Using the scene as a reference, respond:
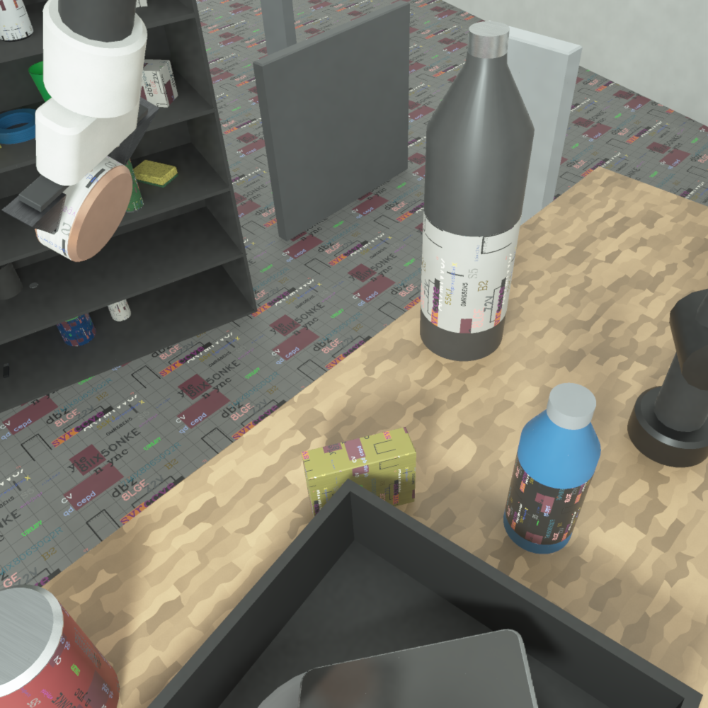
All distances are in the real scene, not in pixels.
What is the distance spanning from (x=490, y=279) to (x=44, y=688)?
0.46 meters

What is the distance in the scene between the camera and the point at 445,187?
1.834ft

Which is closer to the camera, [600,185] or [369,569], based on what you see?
[369,569]

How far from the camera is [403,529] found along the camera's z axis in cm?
48.4

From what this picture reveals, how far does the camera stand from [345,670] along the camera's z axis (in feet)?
1.42

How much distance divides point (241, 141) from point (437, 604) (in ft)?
7.99

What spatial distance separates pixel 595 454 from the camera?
46.4 cm

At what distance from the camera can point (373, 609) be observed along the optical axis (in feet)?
1.67

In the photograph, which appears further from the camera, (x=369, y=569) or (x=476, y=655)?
(x=369, y=569)

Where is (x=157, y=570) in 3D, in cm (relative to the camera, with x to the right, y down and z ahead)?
(-15.9, 17.5, 54.3)

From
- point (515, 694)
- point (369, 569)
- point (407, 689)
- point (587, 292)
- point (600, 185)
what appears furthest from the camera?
point (600, 185)

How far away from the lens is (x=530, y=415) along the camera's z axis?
0.64 meters

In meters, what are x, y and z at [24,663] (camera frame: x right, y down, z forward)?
(-0.184, 0.173, 0.375)

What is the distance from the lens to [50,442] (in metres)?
1.64

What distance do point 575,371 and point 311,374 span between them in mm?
1131

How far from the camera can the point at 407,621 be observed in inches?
19.75

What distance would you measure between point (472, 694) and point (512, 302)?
45.4cm

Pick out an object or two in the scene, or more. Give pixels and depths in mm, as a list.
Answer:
- bottle (553,471): 461 mm
